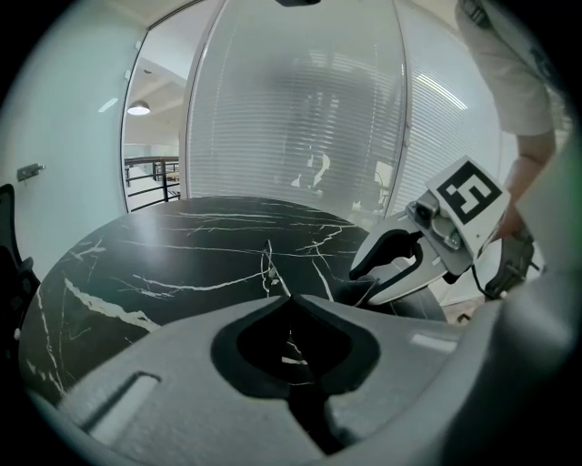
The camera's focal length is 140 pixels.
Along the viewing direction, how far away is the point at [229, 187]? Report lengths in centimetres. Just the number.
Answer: 65.9
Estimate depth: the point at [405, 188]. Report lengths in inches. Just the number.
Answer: 22.5
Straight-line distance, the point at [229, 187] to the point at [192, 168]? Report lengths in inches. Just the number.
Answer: 10.2
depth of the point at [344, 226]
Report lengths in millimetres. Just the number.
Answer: 419
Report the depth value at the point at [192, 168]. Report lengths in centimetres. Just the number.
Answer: 62.7
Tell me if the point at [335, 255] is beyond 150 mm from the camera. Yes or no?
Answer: yes
